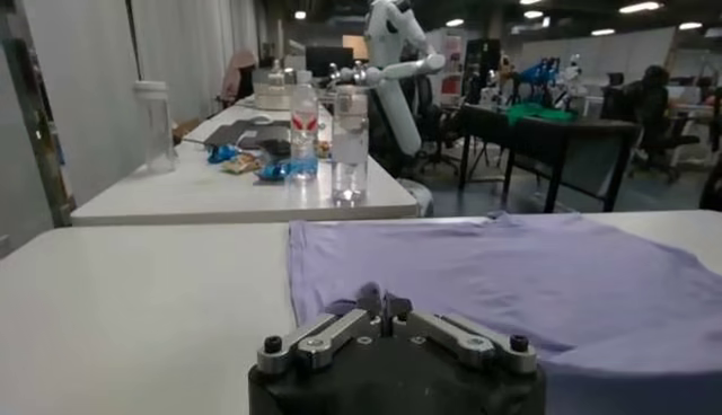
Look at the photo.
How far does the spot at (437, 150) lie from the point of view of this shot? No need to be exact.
roughly 407 cm

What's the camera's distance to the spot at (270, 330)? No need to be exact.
roughly 36 cm

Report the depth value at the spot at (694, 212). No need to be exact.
roughly 71 cm

